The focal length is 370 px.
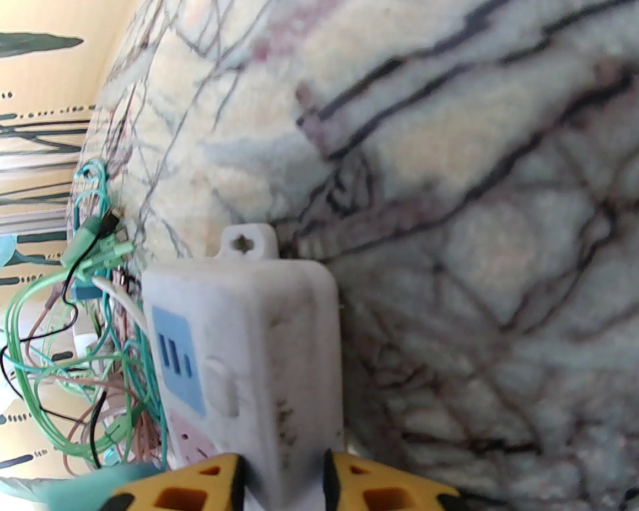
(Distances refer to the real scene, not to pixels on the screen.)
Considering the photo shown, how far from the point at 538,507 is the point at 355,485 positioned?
47 mm

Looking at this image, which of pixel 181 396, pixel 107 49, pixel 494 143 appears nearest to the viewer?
pixel 494 143

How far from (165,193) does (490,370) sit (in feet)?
0.556

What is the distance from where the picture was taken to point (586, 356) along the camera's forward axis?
0.053m

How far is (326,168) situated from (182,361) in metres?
0.072

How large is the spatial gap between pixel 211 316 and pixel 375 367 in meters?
0.044

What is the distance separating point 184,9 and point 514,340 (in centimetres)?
20.2

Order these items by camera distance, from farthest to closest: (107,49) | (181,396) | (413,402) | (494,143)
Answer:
(107,49)
(181,396)
(413,402)
(494,143)

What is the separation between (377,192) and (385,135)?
14mm

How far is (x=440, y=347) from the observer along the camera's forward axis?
0.078m

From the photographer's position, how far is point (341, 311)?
0.325 ft

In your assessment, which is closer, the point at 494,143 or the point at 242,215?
the point at 494,143

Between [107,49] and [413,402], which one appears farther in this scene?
[107,49]

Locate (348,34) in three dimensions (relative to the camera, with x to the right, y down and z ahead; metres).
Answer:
(0.009, -0.058, 0.085)

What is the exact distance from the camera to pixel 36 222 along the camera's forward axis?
599 millimetres

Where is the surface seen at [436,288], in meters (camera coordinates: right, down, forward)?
(0.026, 0.007, 0.078)

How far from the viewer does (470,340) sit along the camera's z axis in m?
0.072

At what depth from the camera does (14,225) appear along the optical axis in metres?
0.560

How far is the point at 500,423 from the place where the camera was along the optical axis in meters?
0.067

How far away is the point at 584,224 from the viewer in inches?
2.07

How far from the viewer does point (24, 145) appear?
1.196ft

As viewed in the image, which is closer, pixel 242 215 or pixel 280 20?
pixel 280 20

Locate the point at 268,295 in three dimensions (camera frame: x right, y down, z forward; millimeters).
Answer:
(-11, 9, 80)
